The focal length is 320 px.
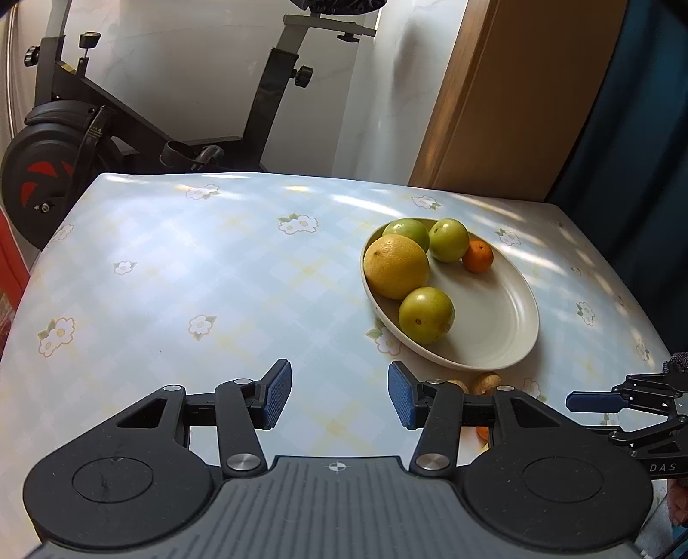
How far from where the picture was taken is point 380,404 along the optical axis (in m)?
0.232

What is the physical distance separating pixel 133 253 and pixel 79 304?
7.9cm

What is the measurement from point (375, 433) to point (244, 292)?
16.2 cm

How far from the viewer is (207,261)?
11.59 inches

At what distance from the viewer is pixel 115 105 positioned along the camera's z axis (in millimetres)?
508

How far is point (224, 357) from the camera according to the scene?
0.766ft

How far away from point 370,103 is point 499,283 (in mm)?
643

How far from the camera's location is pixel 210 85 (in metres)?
0.768

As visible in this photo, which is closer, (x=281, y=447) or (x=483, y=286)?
(x=281, y=447)

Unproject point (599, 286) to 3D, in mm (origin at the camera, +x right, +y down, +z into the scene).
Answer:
(438, -9, 411)

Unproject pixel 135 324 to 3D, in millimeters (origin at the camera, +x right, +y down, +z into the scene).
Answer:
(-172, 27, 232)

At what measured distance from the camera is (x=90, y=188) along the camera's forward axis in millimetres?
347

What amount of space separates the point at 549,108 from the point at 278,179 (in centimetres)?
49.2

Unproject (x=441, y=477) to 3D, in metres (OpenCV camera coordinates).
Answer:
(0.021, 0.038, 0.056)

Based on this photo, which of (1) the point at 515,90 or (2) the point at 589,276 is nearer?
(1) the point at 515,90

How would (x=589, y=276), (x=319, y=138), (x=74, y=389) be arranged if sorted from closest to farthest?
(x=74, y=389) < (x=589, y=276) < (x=319, y=138)

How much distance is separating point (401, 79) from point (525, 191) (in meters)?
0.351

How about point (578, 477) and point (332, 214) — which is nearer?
point (578, 477)

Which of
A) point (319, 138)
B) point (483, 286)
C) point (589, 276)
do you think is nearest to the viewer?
point (483, 286)

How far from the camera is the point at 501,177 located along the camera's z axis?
526mm

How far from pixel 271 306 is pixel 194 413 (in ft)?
0.614

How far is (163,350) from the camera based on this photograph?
0.224 metres

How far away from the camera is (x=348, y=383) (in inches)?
9.43
